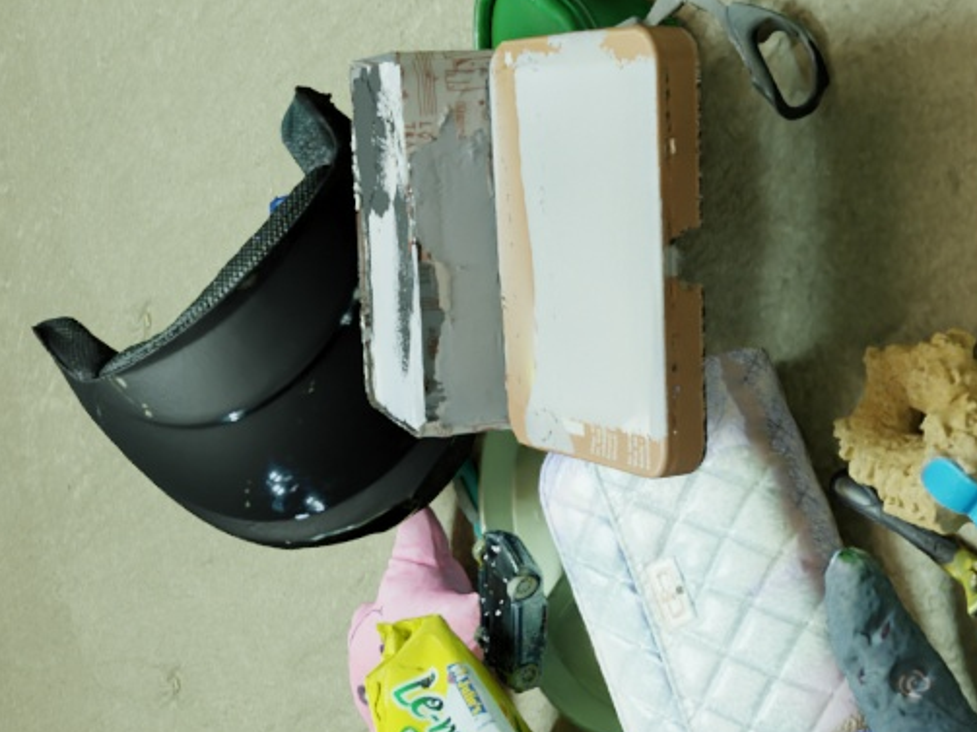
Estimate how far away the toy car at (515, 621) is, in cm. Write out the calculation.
Endpoints: (501, 530), (518, 692)
True span ≈ 9.3 cm
Span in the image = √((518 - 501)² + (692 - 530)²) = 163 px
Focal length ≈ 1780 px
Depth = focal length × true span / span in the image = 1780 × 9.3 / 163 = 101.6 cm
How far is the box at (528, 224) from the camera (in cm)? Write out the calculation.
Endpoints: (616, 26), (616, 471)
True span ≈ 19.8 cm
Span in the image = 471 - 26 = 445 px
Depth = focal length × true span / span in the image = 1780 × 19.8 / 445 = 79.2 cm
